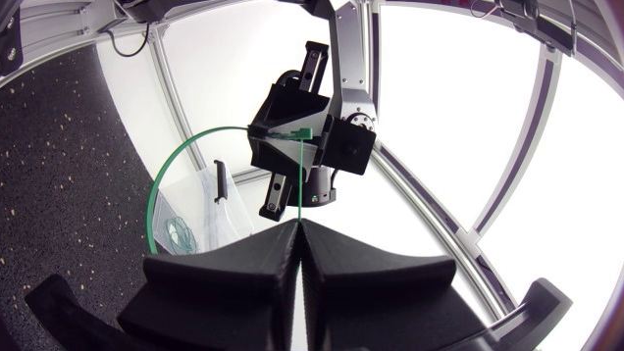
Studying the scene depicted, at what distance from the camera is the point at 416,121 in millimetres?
727

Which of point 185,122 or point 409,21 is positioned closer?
point 409,21

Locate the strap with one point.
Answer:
[300,185]

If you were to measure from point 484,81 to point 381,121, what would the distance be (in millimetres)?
541

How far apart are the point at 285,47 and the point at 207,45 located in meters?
0.272

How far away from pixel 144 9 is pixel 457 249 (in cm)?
95.6

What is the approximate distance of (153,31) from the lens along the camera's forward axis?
0.442 metres

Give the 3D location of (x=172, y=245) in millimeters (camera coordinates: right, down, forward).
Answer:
(-311, 163, 413)

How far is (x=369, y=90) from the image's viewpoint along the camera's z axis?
2.893 feet

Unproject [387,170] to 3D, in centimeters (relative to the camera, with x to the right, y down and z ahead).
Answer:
(31.8, -2.1, 91.0)

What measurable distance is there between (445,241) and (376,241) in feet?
0.811

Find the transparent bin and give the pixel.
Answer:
(191,220)

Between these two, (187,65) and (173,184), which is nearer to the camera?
(173,184)

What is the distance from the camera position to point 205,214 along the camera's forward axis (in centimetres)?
39.2

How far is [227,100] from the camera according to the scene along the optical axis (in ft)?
2.420

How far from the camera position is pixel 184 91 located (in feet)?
2.144

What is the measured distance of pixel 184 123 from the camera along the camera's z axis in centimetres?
69.4

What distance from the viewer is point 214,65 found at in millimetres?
640

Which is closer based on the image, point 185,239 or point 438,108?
point 185,239
